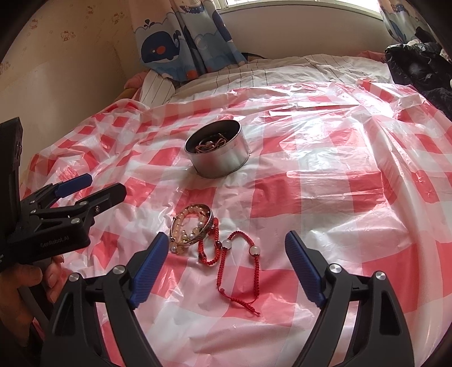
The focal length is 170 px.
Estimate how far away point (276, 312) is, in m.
0.108
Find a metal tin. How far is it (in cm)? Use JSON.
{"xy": [220, 162], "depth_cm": 24.8}
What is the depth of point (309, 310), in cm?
10.0
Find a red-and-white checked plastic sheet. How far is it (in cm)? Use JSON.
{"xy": [350, 167], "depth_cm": 17.0}
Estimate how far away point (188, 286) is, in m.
0.145
